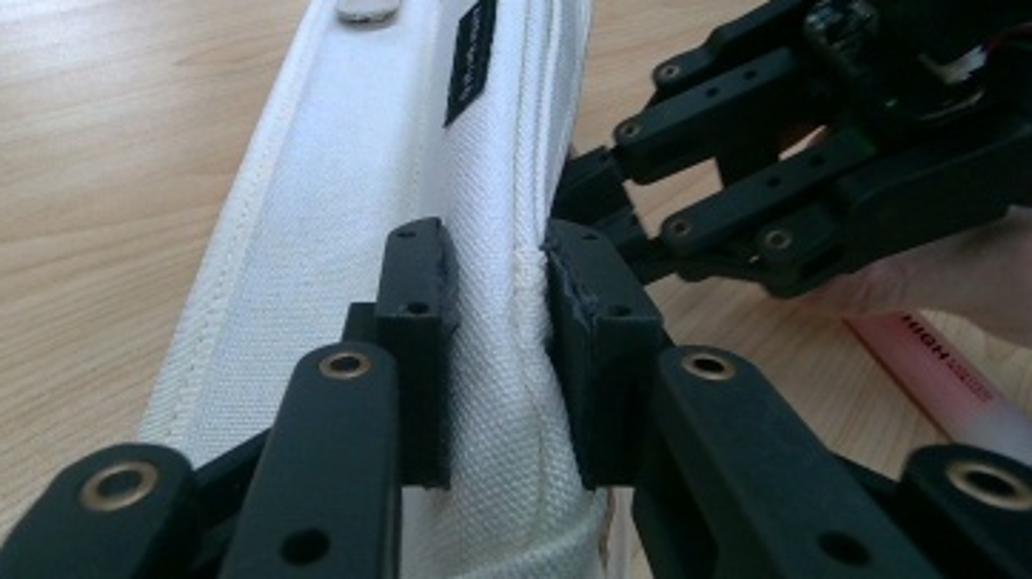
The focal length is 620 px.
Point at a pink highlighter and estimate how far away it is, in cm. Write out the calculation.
Pixel: (942, 380)
Edges: (922, 412), (969, 363)
Size in pixels = sqrt((969 - 922)^2 + (412 - 363)^2) = 68 px
Actual size ≈ 2.5 cm
Distance = focal length * actual size / size in pixels = 620 * 2.5 / 68 = 22.8 cm
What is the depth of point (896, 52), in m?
0.143
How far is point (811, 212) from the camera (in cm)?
13.9
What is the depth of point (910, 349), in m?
0.223
